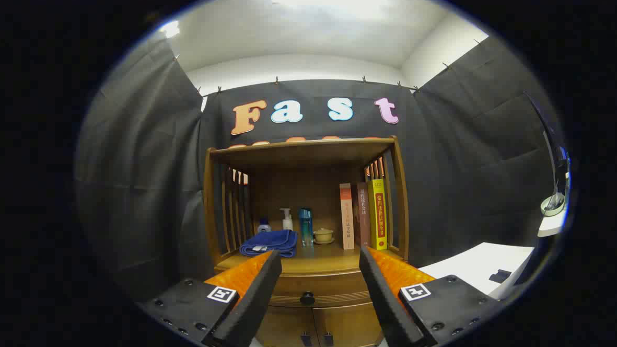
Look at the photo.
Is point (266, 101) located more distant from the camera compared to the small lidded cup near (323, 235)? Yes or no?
yes

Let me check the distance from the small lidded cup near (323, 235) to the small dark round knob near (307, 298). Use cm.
36.2 cm

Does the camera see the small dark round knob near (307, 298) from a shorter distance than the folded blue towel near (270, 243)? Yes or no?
yes

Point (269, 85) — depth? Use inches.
59.3 in

